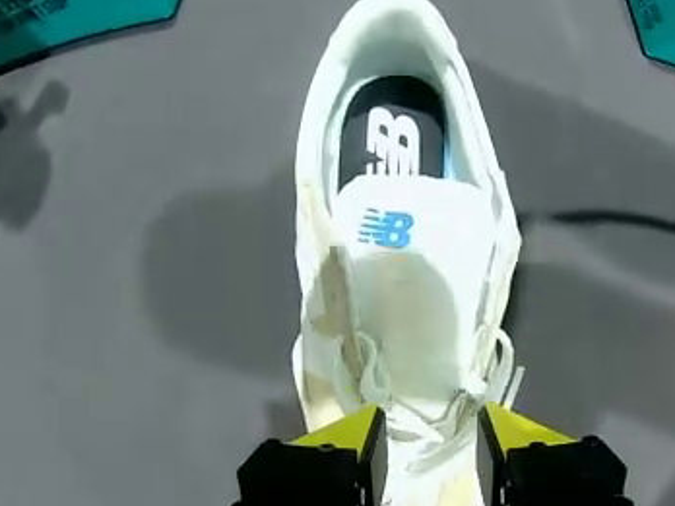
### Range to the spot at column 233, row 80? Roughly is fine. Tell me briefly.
268 millimetres from the camera.

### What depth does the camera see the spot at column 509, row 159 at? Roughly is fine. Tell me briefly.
Roughly 251 millimetres.

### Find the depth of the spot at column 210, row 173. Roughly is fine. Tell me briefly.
It's roughly 261 millimetres from the lens.

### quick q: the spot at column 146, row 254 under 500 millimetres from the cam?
Yes.

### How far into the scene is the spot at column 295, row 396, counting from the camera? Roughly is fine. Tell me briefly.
About 242 millimetres.

